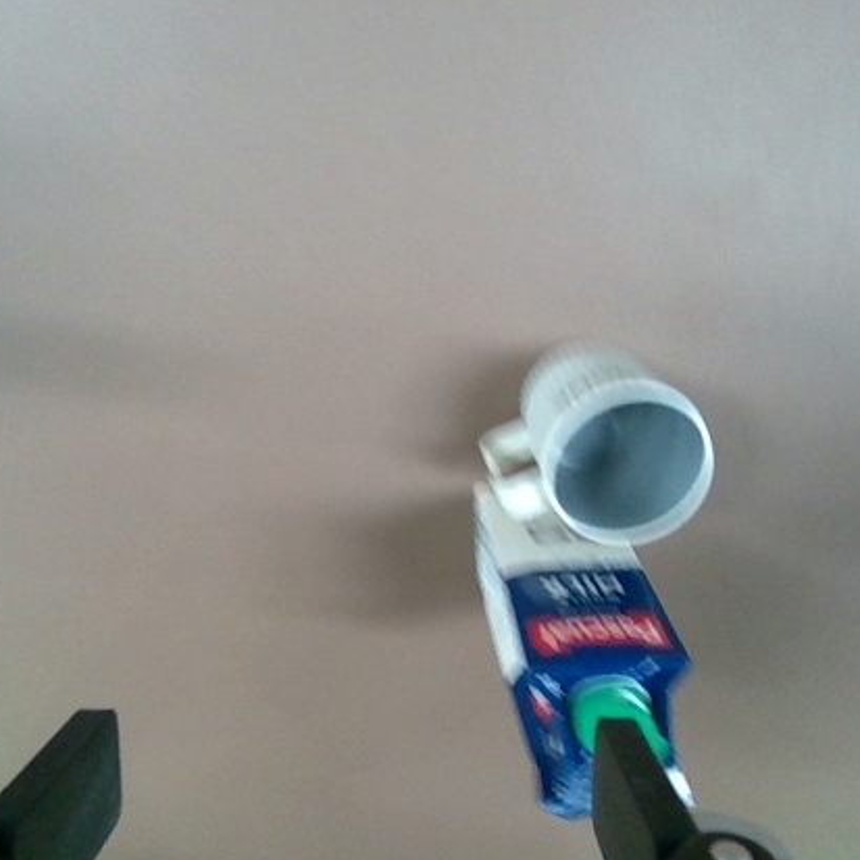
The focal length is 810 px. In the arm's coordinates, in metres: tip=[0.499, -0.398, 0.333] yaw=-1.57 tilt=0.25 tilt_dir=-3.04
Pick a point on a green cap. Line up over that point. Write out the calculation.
Green cap: at (598, 698)
Going straight down, the gripper lands at: (375, 374)
Error right in the picture ≈ 0.091 m
Error up in the picture ≈ -0.092 m
Picture right, in the arm's axes = (cos(yaw), sin(yaw)) = (cos(-1.57), sin(-1.57)) = (0.001, -1.000)
Picture up, in the arm's axes = (-sin(yaw), cos(yaw)) = (1.000, 0.001)
Move = error right · picture right + error up · picture up = 0.091 · (0.001, -1.000) + (-0.092) · (1.000, 0.001) = (-0.092, -0.091) m
Target = tip + move = (0.499, -0.398) + (-0.092, -0.091) = (0.407, -0.489) m
Distance to move = √((-0.092)² + (-0.091)²) = 0.129 m
Lined up before the move (within 0.02 m)? 0.129 ≥ 0.02, so no
